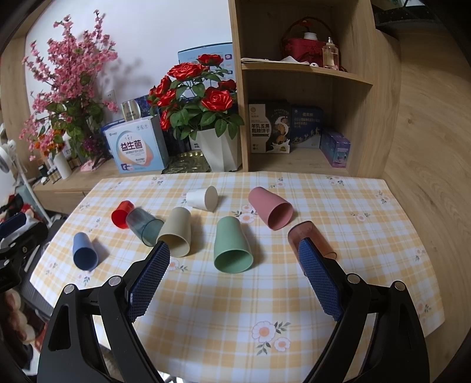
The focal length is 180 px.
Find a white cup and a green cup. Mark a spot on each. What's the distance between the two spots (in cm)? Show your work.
White cup: pixel (203, 198), depth ≈ 44.0 cm
Green cup: pixel (226, 259), depth ≈ 34.9 cm
Gap across the image ≈ 13.4 cm
Depth gap = 44.0 - 34.9 = 9.1 cm
Total distance = √(gap across the image² + depth gap²) = √(13.4² + 9.1²) = 16.2 cm
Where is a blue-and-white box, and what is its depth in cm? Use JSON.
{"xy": [136, 143], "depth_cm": 68.1}
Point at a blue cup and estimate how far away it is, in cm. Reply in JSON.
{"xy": [85, 257], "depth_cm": 34.9}
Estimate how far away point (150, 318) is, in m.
0.255
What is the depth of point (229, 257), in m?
0.355
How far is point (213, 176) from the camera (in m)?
0.618
